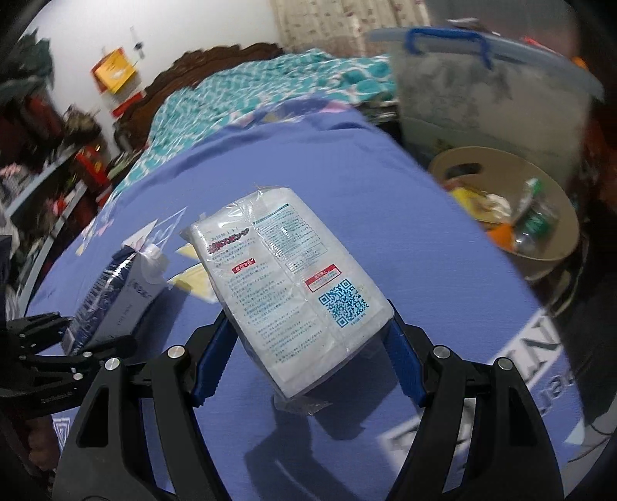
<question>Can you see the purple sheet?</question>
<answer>Yes</answer>
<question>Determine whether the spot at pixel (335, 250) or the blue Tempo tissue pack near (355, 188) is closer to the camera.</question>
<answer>Not in frame</answer>
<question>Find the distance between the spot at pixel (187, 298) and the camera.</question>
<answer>Approx. 19.3 cm</answer>
